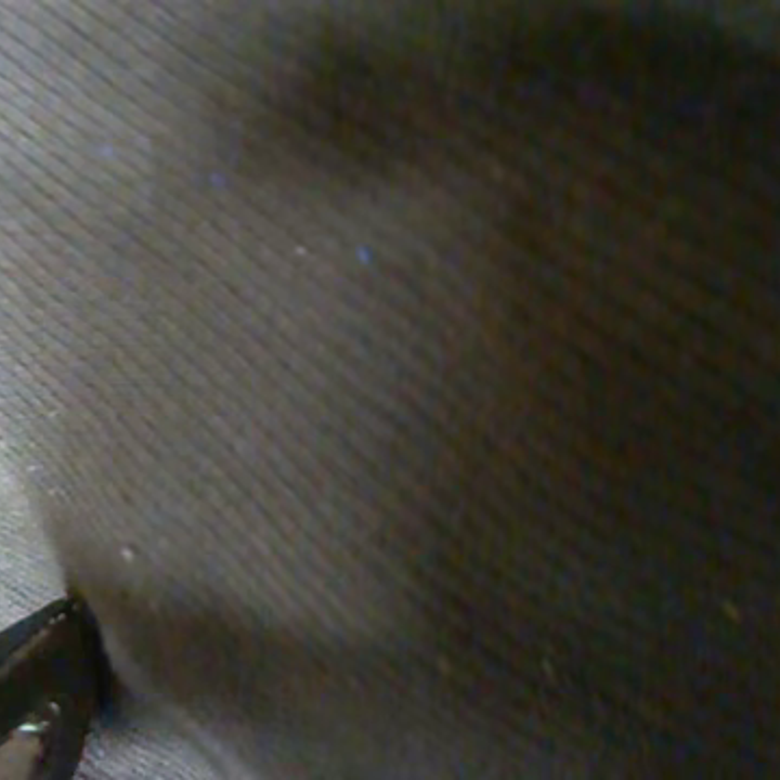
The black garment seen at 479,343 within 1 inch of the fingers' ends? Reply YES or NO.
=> NO
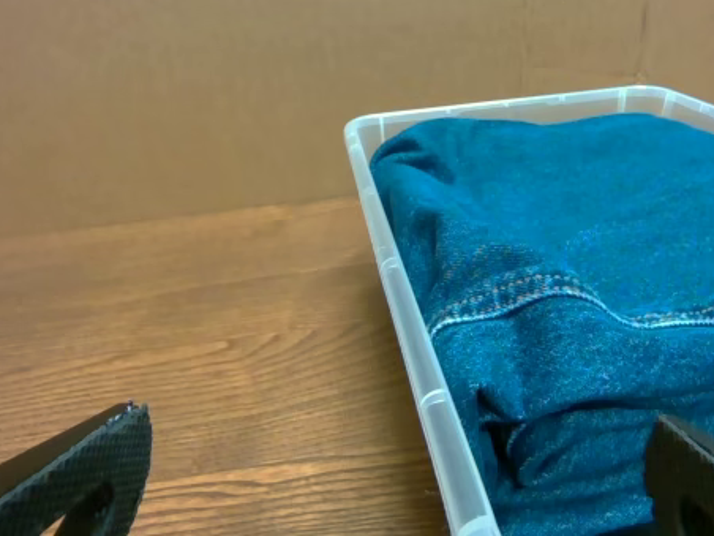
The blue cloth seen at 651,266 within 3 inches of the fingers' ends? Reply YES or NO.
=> NO
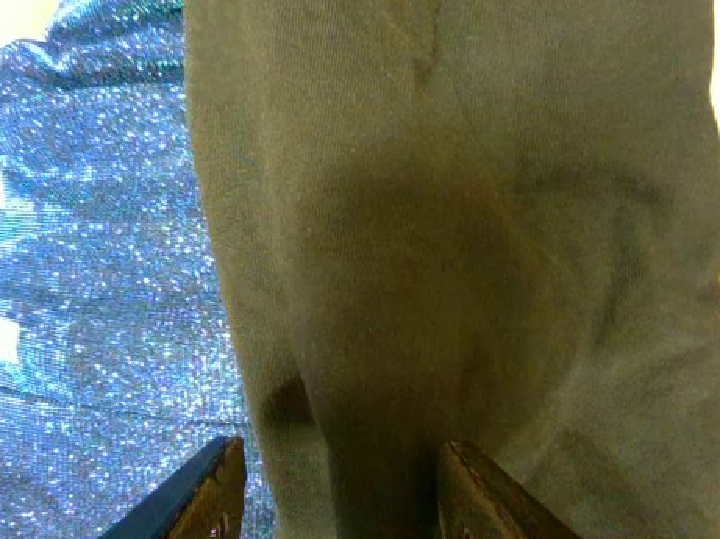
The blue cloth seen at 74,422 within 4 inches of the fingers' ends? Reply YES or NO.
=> YES
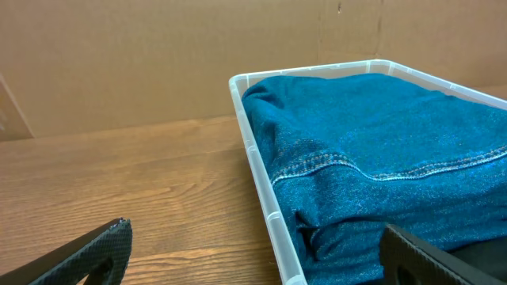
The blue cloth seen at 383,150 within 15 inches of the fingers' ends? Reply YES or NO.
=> YES
